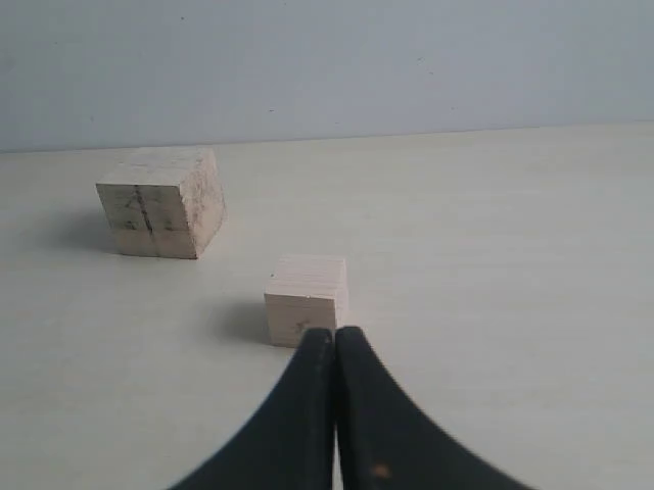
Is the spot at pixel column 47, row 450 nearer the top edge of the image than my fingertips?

no

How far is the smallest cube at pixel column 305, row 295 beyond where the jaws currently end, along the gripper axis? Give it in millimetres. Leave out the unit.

201

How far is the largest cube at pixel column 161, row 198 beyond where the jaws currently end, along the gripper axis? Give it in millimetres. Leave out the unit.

316

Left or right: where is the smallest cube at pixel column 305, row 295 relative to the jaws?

left

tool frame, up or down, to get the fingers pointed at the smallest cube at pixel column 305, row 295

down

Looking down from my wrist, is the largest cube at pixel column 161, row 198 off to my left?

yes

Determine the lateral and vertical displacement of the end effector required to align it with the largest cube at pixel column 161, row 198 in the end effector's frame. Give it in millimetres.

139 left and 56 down

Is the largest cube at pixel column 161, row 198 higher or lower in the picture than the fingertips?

higher

